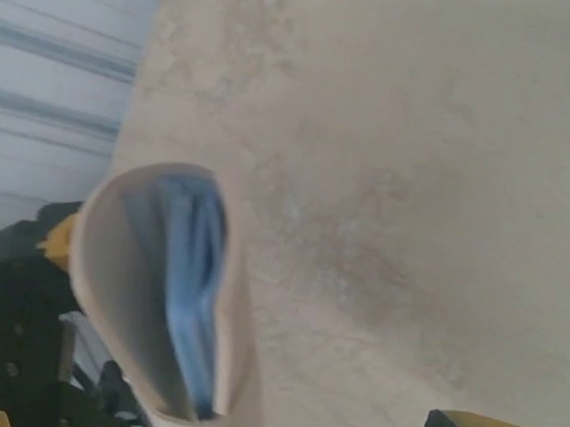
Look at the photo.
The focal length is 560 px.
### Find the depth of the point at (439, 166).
The point at (439, 166) sits about 289 mm away.

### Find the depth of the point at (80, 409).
The point at (80, 409) sits about 213 mm away.

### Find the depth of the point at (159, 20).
The point at (159, 20) sits about 587 mm away.

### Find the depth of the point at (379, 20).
The point at (379, 20) sits about 337 mm away.

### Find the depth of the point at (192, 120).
The point at (192, 120) sits about 494 mm away.

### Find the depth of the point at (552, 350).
The point at (552, 350) sits about 233 mm away.

